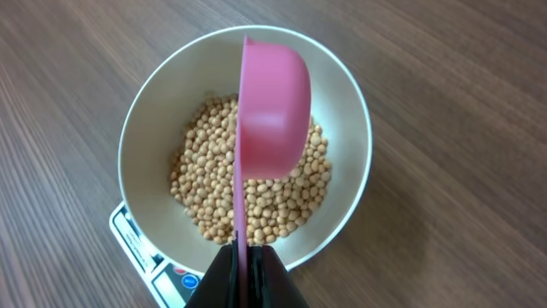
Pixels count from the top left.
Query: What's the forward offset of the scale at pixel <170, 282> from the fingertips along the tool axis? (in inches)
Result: 5.1in
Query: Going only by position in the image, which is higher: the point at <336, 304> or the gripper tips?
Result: The gripper tips
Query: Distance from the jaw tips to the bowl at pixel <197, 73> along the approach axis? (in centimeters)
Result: 17.8cm
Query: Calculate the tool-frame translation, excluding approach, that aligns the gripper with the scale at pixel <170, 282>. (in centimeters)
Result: Left: 6.7cm, down: 15.3cm
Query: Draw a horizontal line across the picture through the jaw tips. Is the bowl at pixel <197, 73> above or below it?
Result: Above
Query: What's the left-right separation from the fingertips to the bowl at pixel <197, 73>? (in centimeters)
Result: Left: 4.1cm
